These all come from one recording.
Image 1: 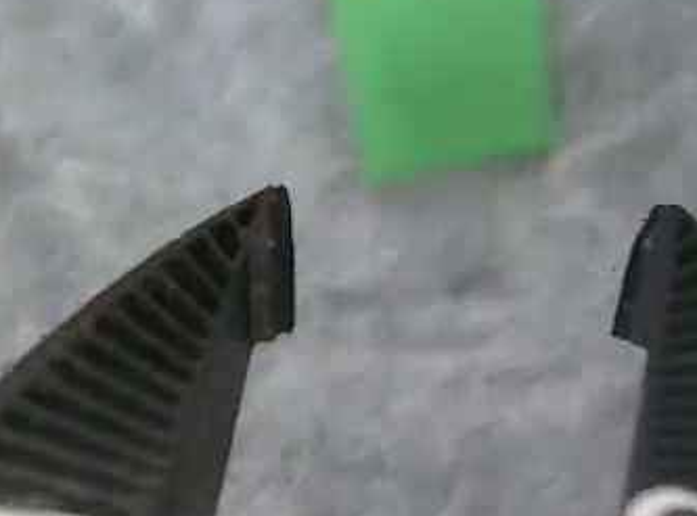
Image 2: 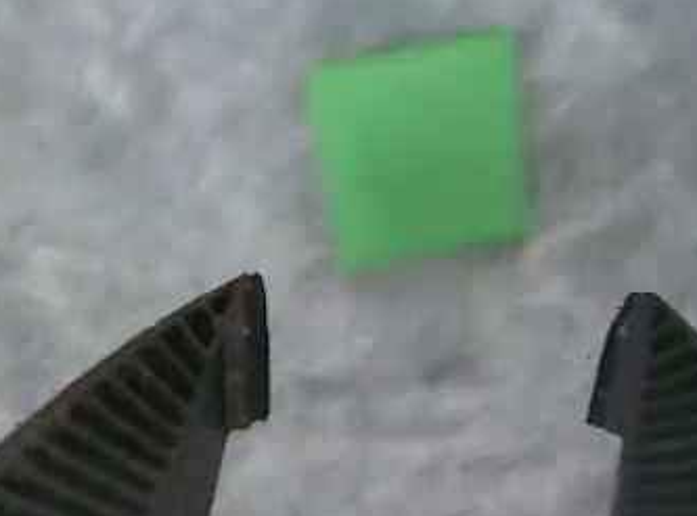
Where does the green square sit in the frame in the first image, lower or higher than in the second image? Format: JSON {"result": "higher"}
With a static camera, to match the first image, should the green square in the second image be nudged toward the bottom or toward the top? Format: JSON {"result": "toward the top"}
